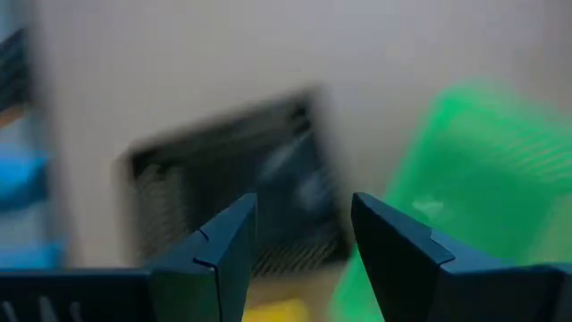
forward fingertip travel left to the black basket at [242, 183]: 13.9 cm
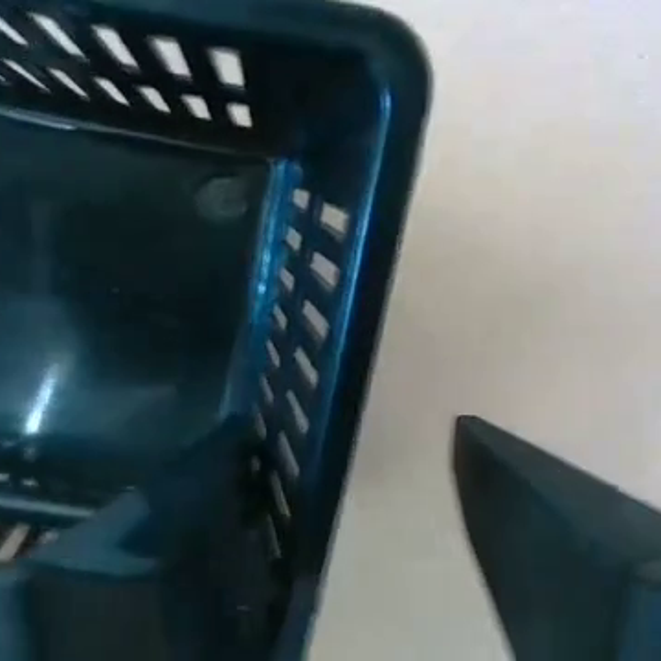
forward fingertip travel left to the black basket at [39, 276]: 3.6 cm
